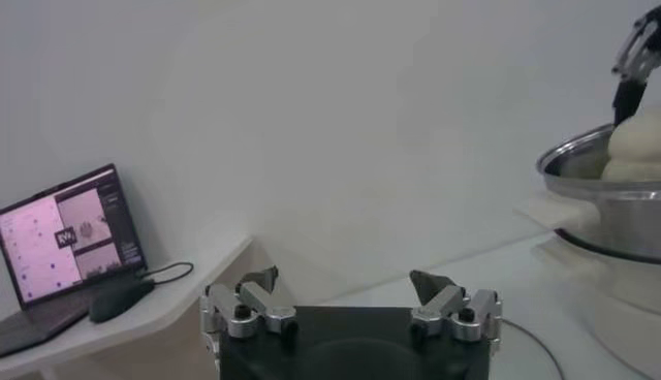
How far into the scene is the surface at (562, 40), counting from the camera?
around 62.0 cm
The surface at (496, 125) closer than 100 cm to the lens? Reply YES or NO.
YES
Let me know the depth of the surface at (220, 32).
around 68.9 cm
